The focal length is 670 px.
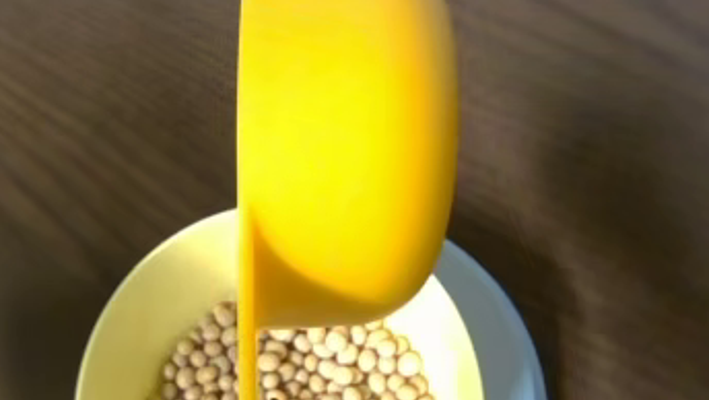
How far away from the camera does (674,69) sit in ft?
1.000

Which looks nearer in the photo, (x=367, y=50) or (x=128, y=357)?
(x=367, y=50)

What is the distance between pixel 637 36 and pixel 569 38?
0.026 meters

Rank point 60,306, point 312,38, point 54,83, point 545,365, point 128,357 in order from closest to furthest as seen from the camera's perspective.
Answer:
point 312,38, point 128,357, point 545,365, point 60,306, point 54,83

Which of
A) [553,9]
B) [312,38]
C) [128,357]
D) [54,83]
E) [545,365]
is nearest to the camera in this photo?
[312,38]

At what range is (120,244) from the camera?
0.305 meters

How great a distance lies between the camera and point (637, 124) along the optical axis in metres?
0.296

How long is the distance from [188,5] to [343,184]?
0.299 meters

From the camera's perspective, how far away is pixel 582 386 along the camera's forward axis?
10.10 inches

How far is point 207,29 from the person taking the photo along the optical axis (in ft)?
1.147

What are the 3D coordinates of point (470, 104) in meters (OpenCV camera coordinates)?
(0.049, -0.042, 0.310)

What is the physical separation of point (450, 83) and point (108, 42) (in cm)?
30.2

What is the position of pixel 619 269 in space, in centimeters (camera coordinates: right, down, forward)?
(9.8, 2.7, 27.3)

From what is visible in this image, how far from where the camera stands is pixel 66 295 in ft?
0.973

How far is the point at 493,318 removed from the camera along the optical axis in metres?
0.231

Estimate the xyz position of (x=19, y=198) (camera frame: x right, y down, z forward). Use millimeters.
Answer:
(-173, -1, 323)

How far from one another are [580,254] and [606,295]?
0.018m

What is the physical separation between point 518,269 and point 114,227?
0.596 feet

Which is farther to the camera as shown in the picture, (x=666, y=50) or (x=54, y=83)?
(x=54, y=83)

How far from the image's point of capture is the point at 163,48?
349 millimetres

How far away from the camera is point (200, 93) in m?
0.333

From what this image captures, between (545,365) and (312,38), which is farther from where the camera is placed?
(545,365)
